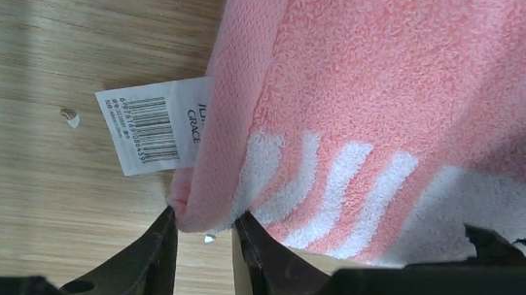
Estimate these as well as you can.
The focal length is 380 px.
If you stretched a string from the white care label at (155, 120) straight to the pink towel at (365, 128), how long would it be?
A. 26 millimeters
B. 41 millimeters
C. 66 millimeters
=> C
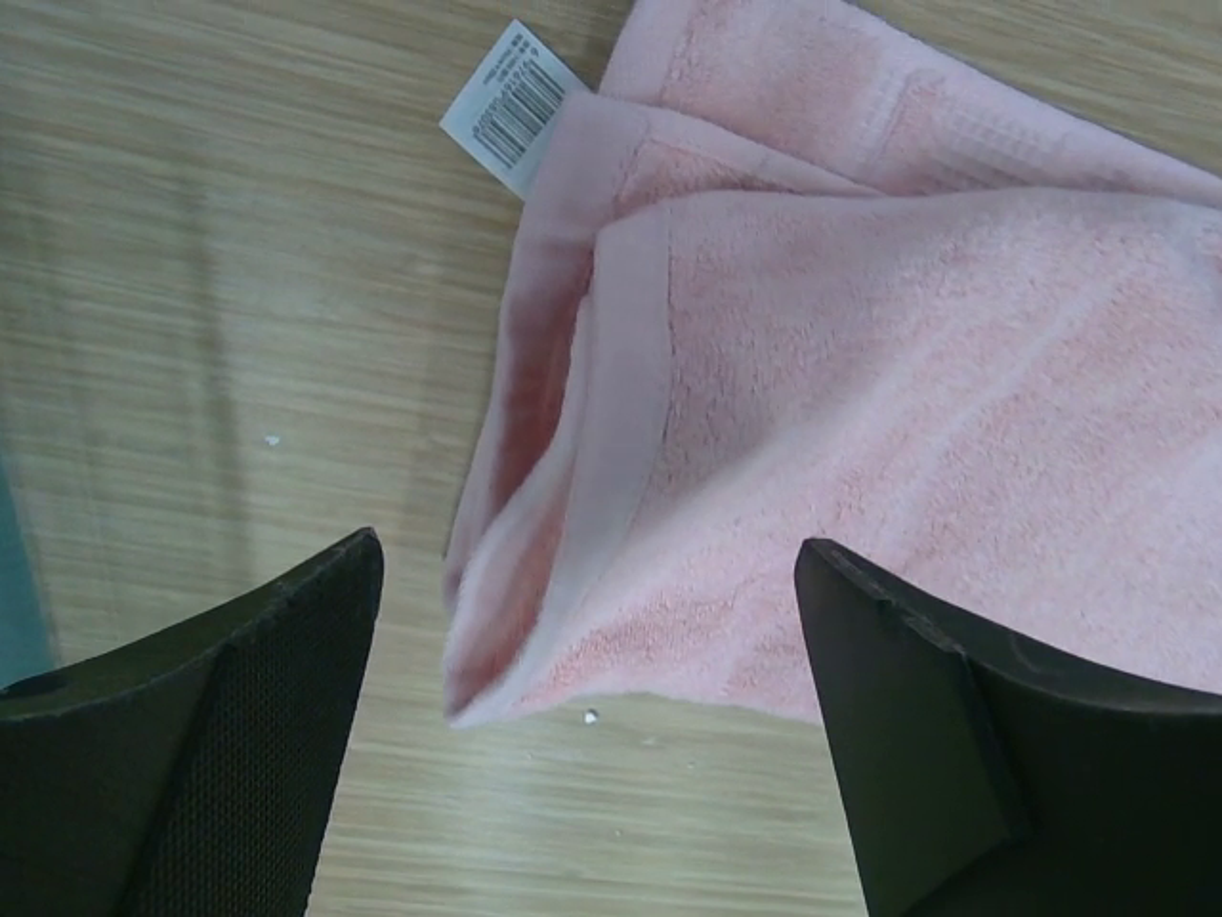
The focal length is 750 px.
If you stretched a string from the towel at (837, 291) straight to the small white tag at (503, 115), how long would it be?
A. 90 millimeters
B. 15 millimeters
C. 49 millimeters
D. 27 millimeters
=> A
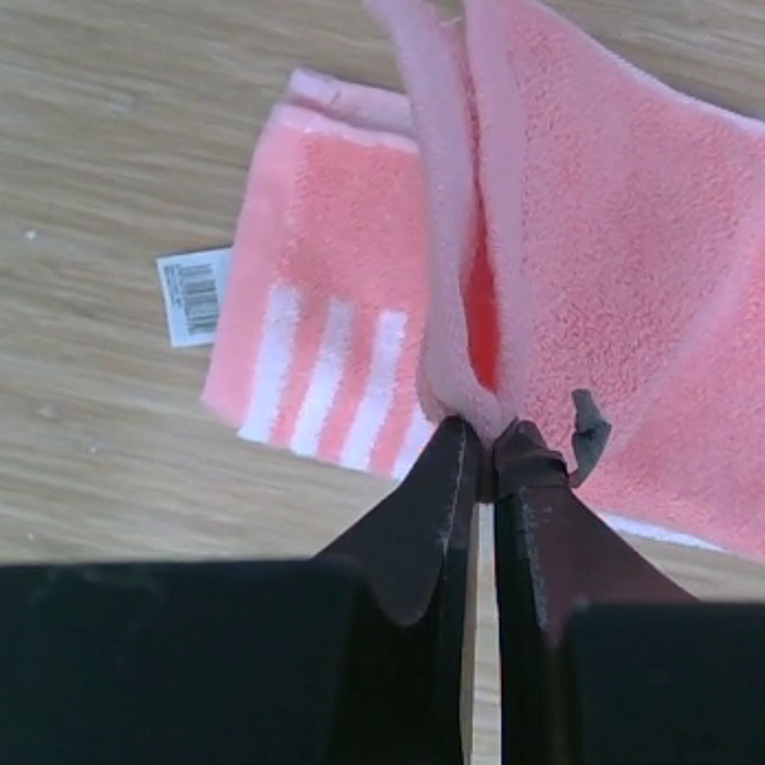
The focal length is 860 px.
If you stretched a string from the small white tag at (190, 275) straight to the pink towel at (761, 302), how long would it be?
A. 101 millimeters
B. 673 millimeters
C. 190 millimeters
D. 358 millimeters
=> C
